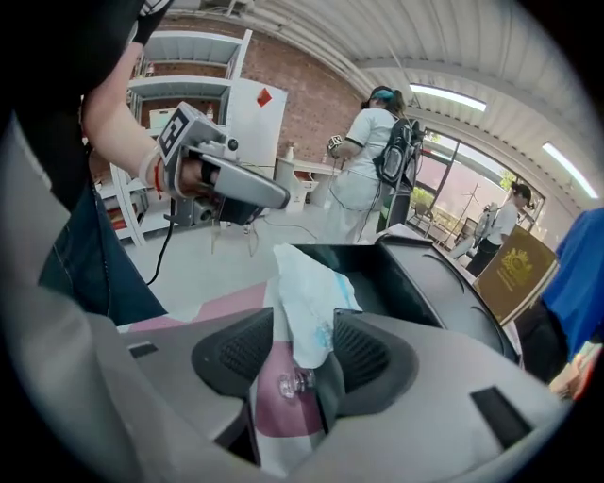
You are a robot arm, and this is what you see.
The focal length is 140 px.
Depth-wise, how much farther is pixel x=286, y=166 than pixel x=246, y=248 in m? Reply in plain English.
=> Looks like 0.44 m.
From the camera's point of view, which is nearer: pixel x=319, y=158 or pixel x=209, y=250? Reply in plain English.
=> Pixel x=209, y=250 is closest.
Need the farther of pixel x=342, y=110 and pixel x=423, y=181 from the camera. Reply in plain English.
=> Probably pixel x=423, y=181.
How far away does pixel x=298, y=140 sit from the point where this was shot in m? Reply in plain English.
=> About 2.22 m from the camera.
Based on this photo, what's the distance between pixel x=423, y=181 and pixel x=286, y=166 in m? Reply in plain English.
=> roughly 3.72 m
